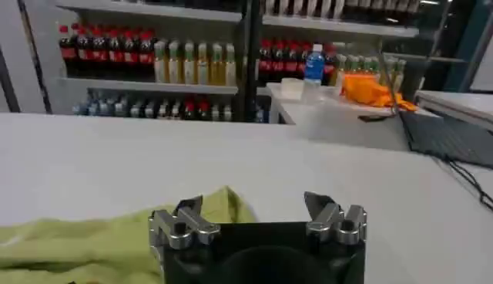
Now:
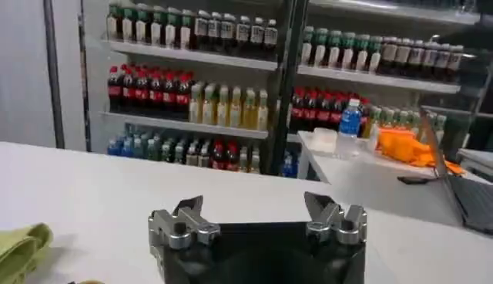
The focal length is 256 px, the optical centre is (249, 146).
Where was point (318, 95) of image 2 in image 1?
[285, 46]
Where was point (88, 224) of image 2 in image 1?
[66, 175]
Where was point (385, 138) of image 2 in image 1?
[348, 83]
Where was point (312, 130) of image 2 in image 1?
[280, 81]
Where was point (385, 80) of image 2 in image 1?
[349, 27]
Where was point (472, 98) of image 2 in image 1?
[430, 41]
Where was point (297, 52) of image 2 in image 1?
[260, 0]
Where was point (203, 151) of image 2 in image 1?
[174, 111]
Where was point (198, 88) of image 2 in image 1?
[161, 45]
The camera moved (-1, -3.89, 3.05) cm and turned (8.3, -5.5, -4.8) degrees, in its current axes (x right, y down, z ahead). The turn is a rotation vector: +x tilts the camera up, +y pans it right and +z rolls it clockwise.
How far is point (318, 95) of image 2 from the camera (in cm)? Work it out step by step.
Match in image 1: (285, 46)
Lens distortion: small
Corrected for the turn = (285, 46) rotated by (-8.3, 5.5, 4.8) degrees = (315, 89)
Disparity in y = 89 - 95 = -6 px, too small to triangulate
Depth: about 139.2 cm
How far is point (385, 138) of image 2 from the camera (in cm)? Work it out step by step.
Match in image 1: (348, 83)
Lens distortion: small
Corrected for the turn = (348, 83) rotated by (-8.3, 5.5, 4.8) degrees = (378, 129)
Disparity in y = 129 - 138 = -9 px, too small to triangulate
Depth: about 98.4 cm
